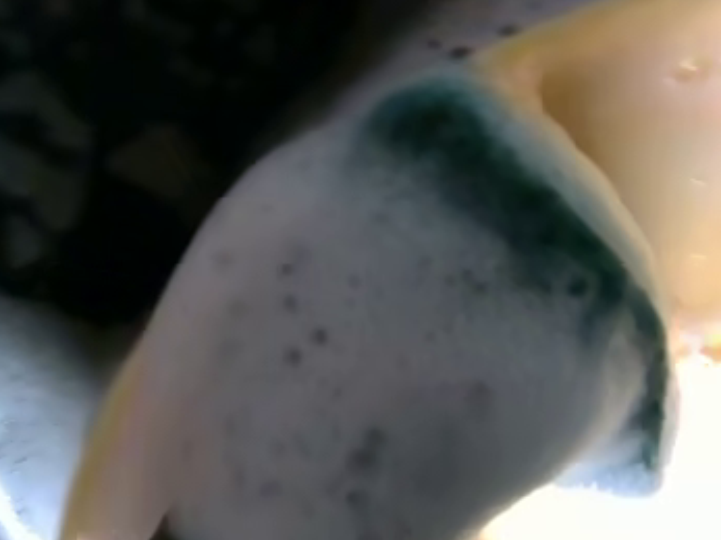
[request] Would you say the spot at (65, 347) or the spot at (198, 489) is farther from the camera?
[reply] spot at (65, 347)
[request] Would you say the spot at (343, 453) or the spot at (11, 360) is farther from the camera?
[reply] spot at (11, 360)
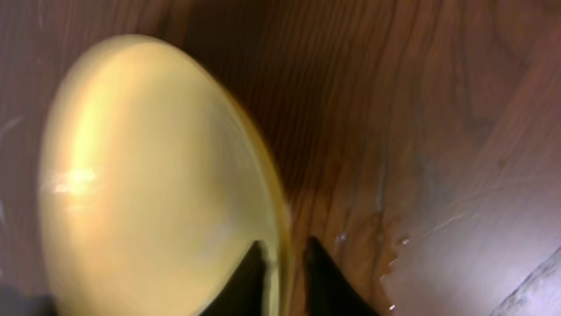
[request] Would you say the spot at (399, 35) or the spot at (290, 197) is farther from the camera?
[reply] spot at (290, 197)
[request] Would you say the spot at (302, 183) or the spot at (486, 218) is farther from the camera?
[reply] spot at (302, 183)
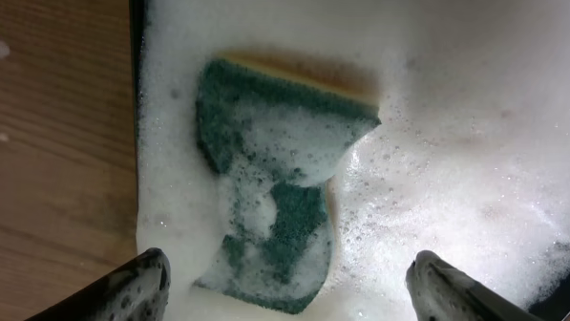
[request] Would you say the spot at (43, 116) or the spot at (321, 22) is farther from the camera?
[reply] spot at (43, 116)
